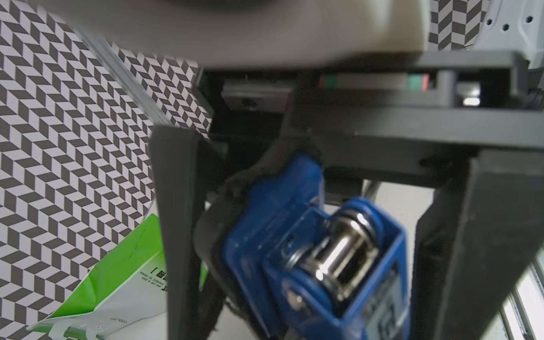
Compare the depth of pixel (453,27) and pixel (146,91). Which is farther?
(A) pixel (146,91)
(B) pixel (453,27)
A
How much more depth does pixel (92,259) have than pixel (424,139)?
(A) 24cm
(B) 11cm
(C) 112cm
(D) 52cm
D
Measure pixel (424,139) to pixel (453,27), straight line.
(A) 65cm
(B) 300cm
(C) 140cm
A
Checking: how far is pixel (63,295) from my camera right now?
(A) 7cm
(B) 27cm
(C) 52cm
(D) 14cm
C
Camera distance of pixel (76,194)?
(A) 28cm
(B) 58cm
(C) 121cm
B
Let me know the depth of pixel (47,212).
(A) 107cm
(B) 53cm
B
